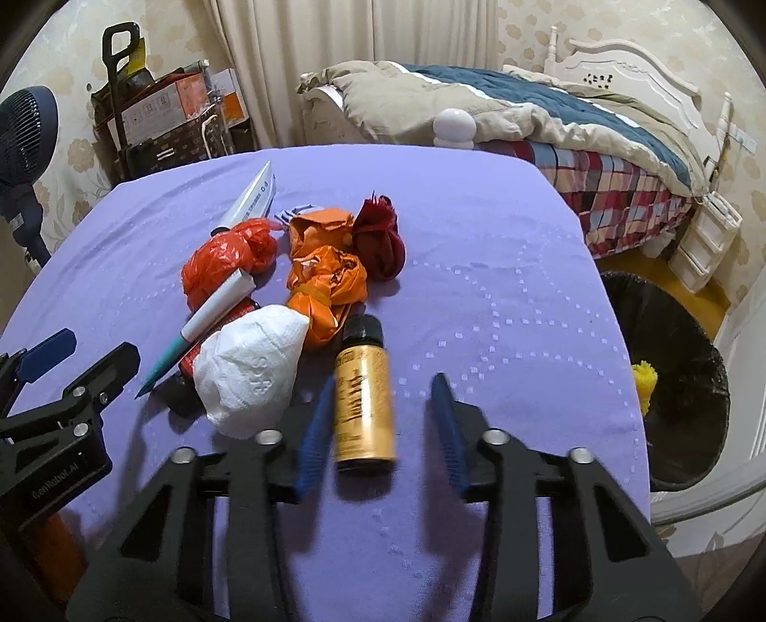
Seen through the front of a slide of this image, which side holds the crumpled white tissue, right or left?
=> left
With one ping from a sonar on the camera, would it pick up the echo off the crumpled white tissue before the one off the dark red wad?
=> yes
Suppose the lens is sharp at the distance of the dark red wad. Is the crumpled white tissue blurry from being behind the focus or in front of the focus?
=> in front of the focus
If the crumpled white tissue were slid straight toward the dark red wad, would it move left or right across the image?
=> right
